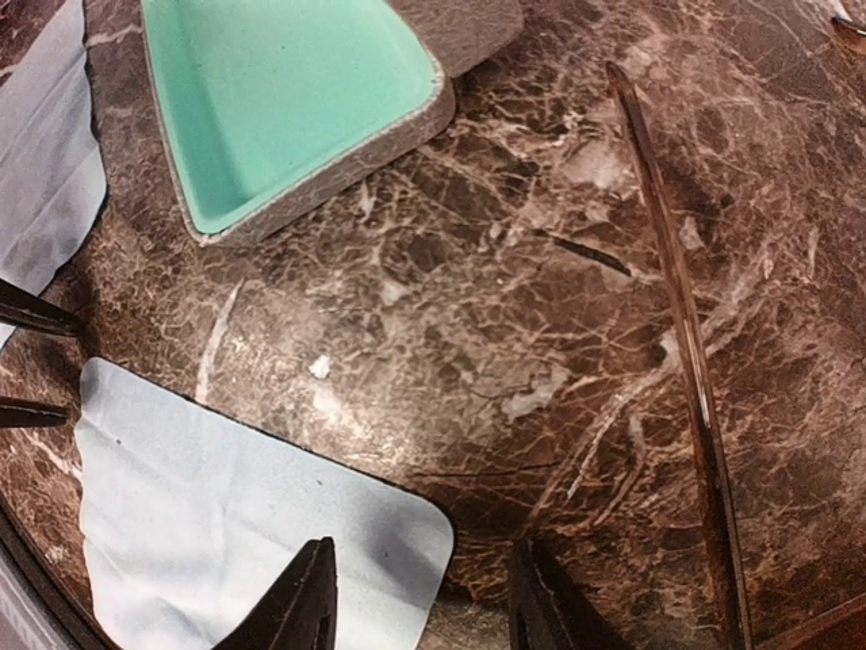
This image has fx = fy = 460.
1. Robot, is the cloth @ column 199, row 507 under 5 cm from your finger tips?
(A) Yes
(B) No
B
